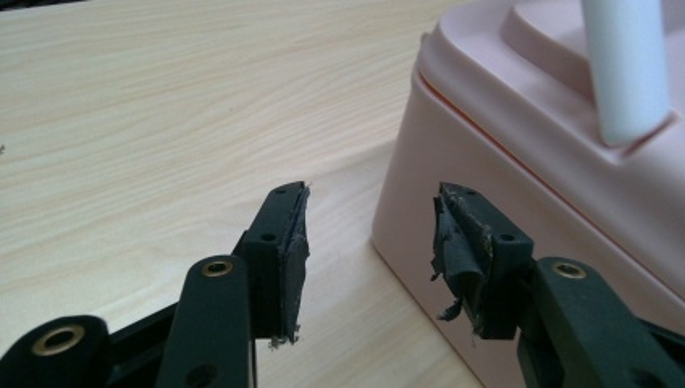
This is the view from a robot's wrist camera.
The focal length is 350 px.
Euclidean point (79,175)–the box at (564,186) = 28.7 centimetres
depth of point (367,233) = 24.2 centimetres
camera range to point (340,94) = 33.5 centimetres
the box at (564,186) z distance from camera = 10.3 centimetres
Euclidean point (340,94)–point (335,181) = 11.0 centimetres
